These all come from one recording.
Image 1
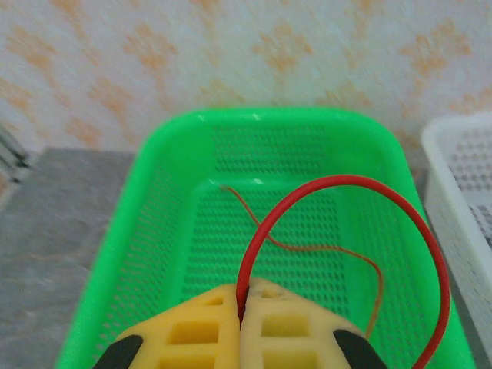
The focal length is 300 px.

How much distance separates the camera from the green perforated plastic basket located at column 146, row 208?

295 mm

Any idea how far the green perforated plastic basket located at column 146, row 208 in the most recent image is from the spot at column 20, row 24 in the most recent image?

242 mm

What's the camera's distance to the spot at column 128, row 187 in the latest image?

287 mm

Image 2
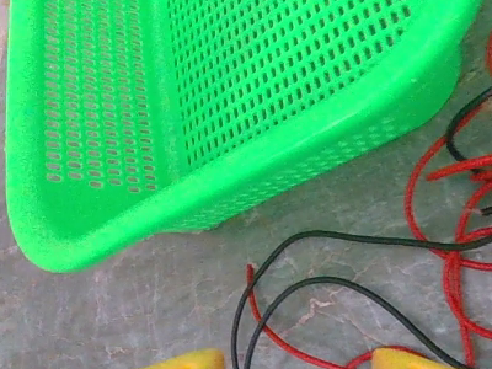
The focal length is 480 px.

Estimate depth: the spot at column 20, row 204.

266 mm

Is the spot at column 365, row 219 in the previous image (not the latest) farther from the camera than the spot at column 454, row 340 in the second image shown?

yes

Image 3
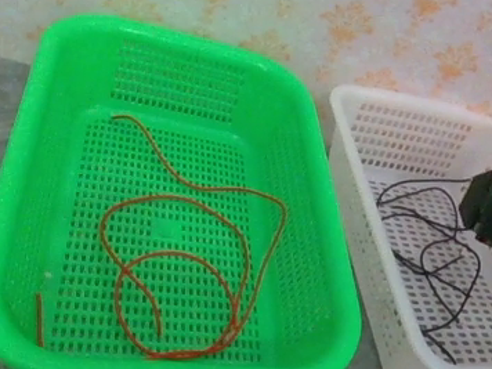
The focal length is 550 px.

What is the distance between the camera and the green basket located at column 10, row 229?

371 mm

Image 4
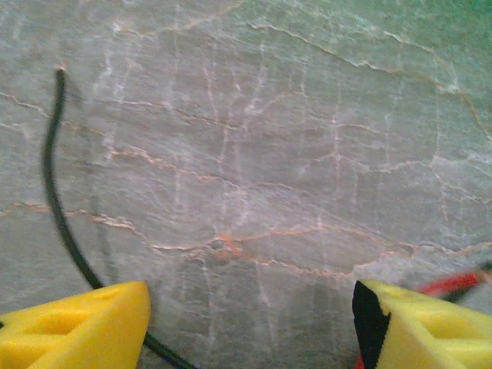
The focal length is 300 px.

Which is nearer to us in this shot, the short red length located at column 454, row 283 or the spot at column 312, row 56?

the short red length located at column 454, row 283

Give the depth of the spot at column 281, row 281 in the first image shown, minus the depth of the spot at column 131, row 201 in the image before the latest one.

-210 mm

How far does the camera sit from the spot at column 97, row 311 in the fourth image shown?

74 mm

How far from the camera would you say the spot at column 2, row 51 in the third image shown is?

615 mm

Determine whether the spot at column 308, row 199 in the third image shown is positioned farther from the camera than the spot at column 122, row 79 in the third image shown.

no

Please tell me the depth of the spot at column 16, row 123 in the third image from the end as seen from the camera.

290 mm

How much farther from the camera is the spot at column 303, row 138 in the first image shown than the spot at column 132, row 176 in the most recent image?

238 mm

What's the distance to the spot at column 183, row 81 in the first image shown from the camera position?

349 mm

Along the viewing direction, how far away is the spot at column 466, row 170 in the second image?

212 mm

